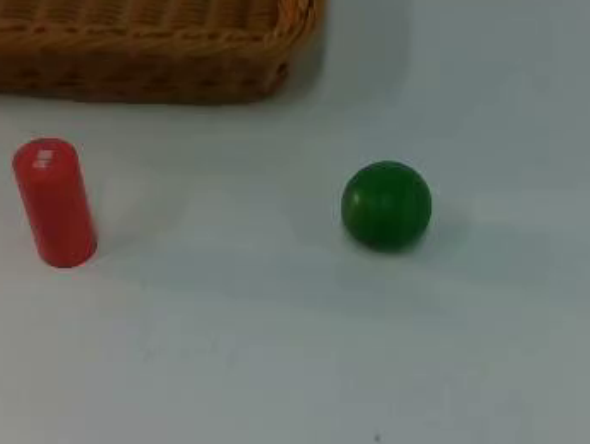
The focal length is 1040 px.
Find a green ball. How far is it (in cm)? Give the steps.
Location: (384, 205)
Opposite edges: (340, 207), (432, 207)
Span in the image = 432 − 340 = 92 px
Actual span ≈ 4.4 cm
Distance from the camera = focal length × actual span / span in the image = 1040 × 4.4 / 92 = 49.7 cm
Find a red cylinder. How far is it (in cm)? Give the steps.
Location: (57, 202)
Opposite edges: (25, 211), (85, 194)
Span in the image = √((85 − 25)² + (211 − 194)²) = 62 px
Actual span ≈ 2.8 cm
Distance from the camera = focal length × actual span / span in the image = 1040 × 2.8 / 62 = 47.0 cm
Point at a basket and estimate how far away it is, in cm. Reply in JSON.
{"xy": [57, 65], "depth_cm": 56.1}
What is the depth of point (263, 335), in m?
0.48
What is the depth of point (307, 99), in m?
0.59
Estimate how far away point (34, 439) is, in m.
0.45
